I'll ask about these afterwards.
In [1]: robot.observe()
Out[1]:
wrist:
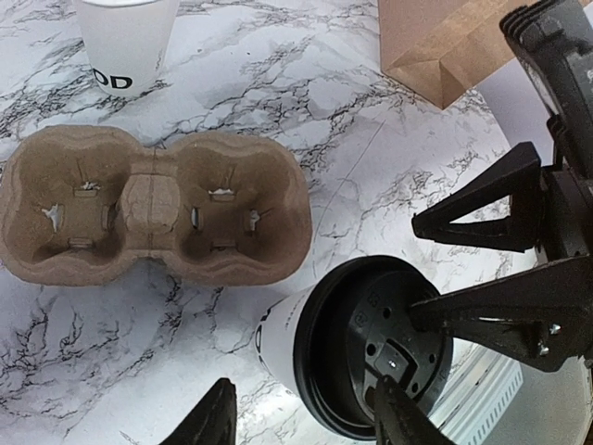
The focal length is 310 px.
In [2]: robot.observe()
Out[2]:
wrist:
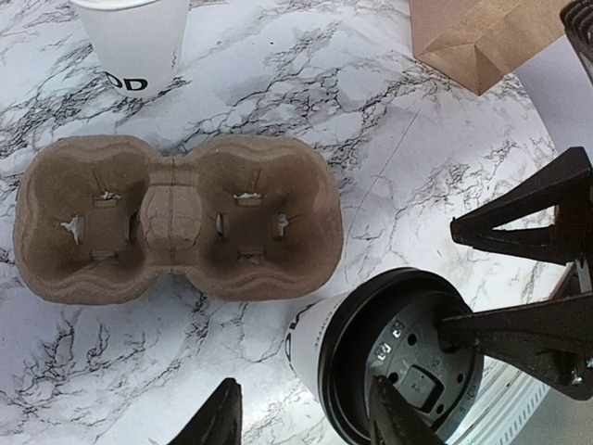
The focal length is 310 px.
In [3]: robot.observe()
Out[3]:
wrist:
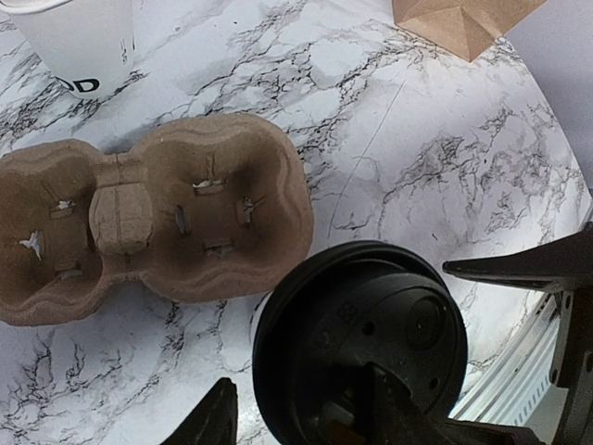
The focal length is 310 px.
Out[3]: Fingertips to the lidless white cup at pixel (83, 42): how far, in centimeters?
21.1 centimetres
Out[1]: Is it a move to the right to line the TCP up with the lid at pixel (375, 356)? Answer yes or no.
yes
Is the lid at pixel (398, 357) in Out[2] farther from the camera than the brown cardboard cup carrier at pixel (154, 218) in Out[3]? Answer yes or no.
no
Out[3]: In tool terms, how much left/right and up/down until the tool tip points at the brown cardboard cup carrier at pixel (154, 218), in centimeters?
left 8.0 centimetres, up 2.8 centimetres
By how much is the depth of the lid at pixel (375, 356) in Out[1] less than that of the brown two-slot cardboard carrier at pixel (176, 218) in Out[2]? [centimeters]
5.1 centimetres
